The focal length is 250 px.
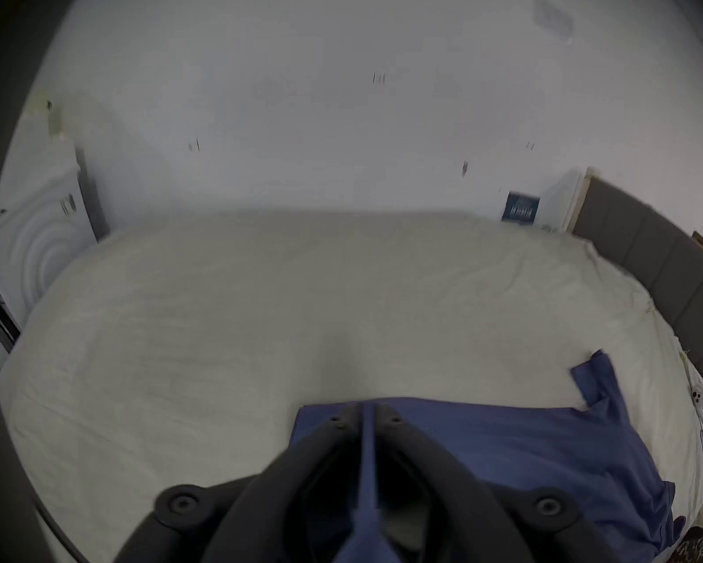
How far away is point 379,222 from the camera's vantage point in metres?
0.743

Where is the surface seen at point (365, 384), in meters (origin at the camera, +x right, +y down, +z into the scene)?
(0.017, 0.133, 0.307)

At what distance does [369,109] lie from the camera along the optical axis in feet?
2.276

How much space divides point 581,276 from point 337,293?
702 millimetres

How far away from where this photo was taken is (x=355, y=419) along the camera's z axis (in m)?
0.090

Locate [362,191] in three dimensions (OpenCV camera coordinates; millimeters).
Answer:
(36, -320, 858)

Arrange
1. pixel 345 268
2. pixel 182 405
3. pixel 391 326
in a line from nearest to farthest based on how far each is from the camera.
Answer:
pixel 182 405 → pixel 391 326 → pixel 345 268

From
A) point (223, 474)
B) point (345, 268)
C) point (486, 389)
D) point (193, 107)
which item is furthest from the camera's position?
point (193, 107)

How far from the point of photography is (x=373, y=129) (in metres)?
0.735

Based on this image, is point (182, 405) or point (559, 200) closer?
point (182, 405)

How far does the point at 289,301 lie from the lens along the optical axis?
0.434 metres

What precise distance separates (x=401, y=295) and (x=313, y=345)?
0.191 meters

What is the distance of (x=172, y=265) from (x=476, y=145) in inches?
40.09

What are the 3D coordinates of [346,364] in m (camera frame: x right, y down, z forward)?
(-0.008, 0.113, 0.332)

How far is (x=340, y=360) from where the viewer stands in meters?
0.336

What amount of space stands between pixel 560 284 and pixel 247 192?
3.394 ft

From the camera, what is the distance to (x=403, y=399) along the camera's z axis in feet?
0.948

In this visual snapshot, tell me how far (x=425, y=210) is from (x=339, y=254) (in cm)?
46.1

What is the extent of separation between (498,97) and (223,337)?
1070 mm

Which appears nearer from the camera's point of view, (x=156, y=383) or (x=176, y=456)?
(x=176, y=456)

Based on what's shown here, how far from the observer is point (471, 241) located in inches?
26.44

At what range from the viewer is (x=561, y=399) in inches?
10.50

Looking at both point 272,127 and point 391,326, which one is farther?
point 272,127
